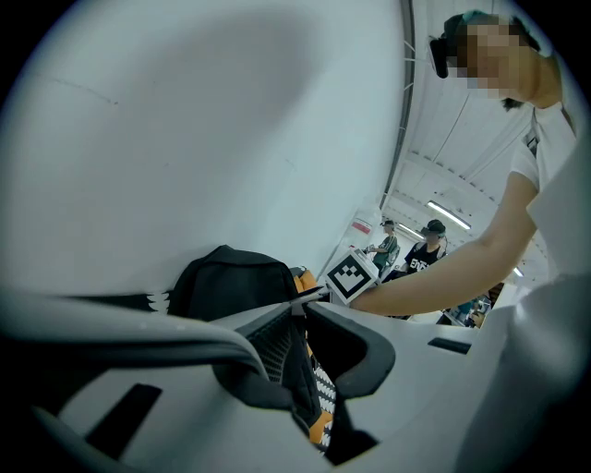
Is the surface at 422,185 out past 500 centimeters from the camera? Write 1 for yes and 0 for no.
0
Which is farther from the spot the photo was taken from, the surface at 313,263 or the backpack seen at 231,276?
surface at 313,263
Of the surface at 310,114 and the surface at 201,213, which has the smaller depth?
surface at 201,213
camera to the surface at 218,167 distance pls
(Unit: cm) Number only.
21.0
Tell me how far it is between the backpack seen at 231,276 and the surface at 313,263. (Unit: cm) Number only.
79.9
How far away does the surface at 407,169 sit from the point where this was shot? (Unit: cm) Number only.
230.2
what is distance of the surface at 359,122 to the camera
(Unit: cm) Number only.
51.8
